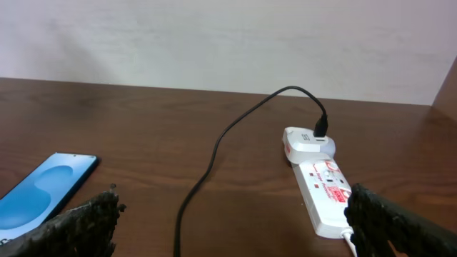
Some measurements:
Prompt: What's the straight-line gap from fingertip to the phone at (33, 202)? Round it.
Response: 12 inches

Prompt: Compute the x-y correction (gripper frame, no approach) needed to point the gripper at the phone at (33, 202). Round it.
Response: left 9 inches, down 5 inches

